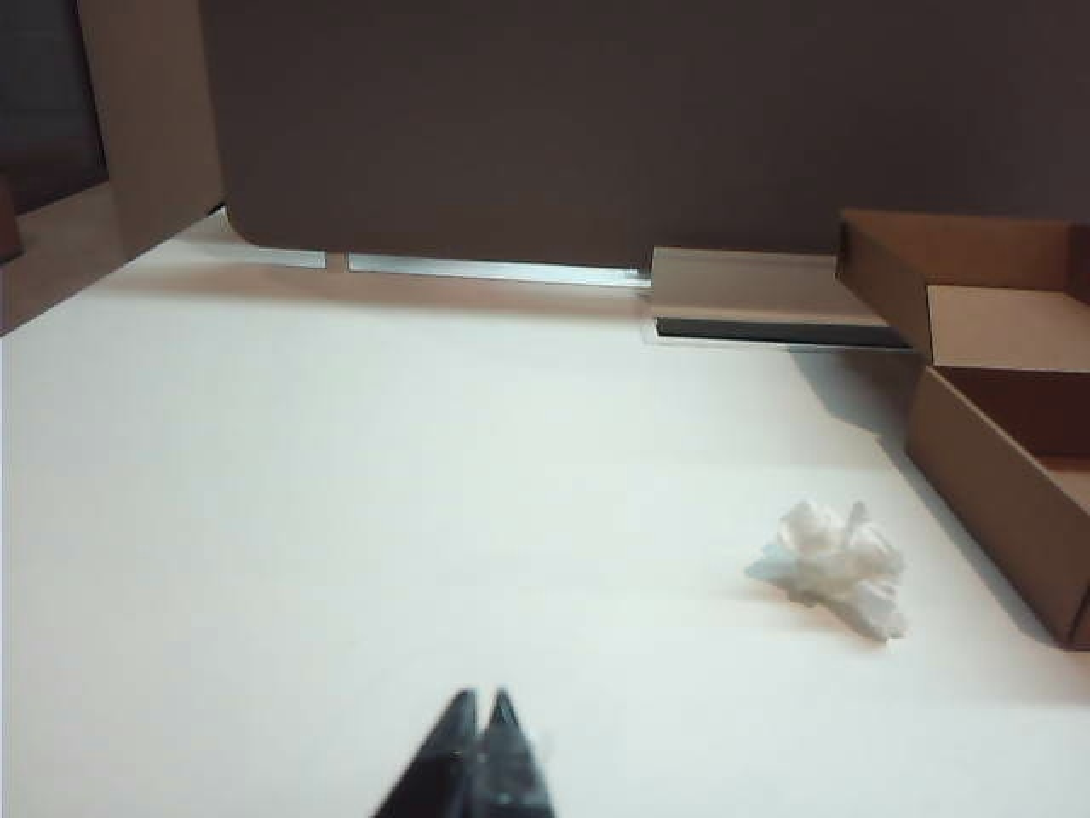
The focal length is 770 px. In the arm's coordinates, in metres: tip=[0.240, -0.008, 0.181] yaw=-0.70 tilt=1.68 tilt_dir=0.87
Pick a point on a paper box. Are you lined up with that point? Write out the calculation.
Paper box: at (1005, 462)
Spot straight below the gripper: below the image
Gap right in the image ≈ 0.242 m
Gap up in the image ≈ 0.287 m
Image right, in the arm's axes = (cos(yaw), sin(yaw)) = (cos(-0.70), sin(-0.70)) = (0.765, -0.644)
Image up, in the arm's axes = (-sin(yaw), cos(yaw)) = (0.644, 0.765)
Move = gap right × image right + gap up × image up = 0.242 × (0.765, -0.644) + 0.287 × (0.644, 0.765) = (0.370, 0.064) m
Goal = tip + move = (0.240, -0.008) + (0.370, 0.064) = (0.610, 0.056) m
Distance to move = √(0.370² + 0.064²) = 0.375 m
Lined up (within 0.02 m)? 0.375 ≥ 0.02, so no
